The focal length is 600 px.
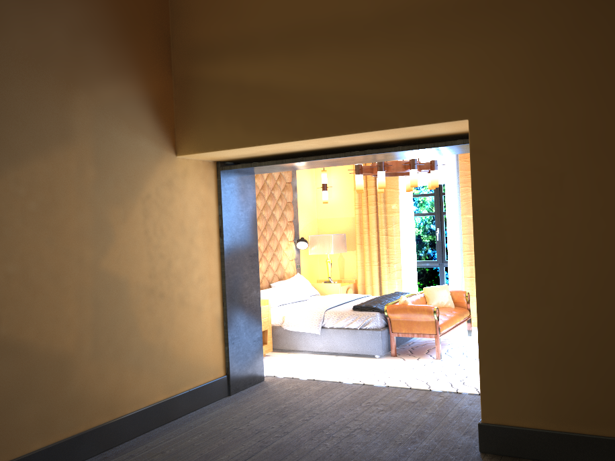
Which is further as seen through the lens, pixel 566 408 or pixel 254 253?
pixel 254 253

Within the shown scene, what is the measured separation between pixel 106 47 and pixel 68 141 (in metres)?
0.83

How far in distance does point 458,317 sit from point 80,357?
15.4 ft

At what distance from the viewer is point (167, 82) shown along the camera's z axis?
504cm

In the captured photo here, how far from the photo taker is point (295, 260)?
9.13 m

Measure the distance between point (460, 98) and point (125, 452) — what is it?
339 cm

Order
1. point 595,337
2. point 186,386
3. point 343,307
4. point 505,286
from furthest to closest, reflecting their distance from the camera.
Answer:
point 343,307 > point 186,386 > point 505,286 > point 595,337

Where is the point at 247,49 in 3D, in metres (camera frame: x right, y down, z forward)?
(-0.48, -1.44, 4.73)

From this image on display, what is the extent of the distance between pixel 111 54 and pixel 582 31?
10.7ft

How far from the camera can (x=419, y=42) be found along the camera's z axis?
13.3 ft

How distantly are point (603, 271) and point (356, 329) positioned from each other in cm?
368

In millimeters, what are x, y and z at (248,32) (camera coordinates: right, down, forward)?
(-464, -1566, 4722)

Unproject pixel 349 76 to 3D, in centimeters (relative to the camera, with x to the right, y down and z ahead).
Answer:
(30, -111, 431)

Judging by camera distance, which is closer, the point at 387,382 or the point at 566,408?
the point at 566,408

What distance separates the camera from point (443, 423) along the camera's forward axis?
14.8ft

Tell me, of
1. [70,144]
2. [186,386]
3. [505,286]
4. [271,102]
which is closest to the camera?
[505,286]

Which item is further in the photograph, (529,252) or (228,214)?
(228,214)

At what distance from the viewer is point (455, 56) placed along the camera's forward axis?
394 cm

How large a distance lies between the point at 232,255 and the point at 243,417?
1525 mm

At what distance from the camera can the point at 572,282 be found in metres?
3.63

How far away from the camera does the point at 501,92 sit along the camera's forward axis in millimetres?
3807

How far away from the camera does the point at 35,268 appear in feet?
12.7

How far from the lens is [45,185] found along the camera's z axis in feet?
13.0
